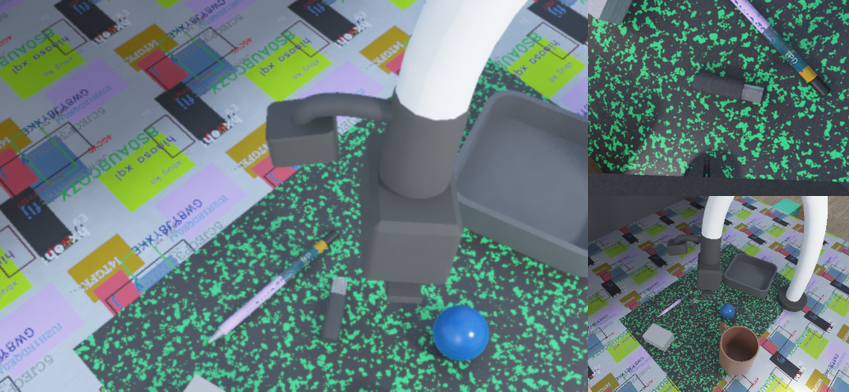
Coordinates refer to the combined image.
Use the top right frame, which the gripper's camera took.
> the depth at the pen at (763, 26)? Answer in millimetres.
Around 180 millimetres
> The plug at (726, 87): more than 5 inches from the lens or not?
Yes
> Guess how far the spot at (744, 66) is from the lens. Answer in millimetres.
Around 195 millimetres
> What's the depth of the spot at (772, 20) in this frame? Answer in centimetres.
Around 18.7 centimetres
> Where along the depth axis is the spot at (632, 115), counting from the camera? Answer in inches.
Around 8.6 inches
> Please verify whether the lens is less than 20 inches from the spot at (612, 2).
Yes
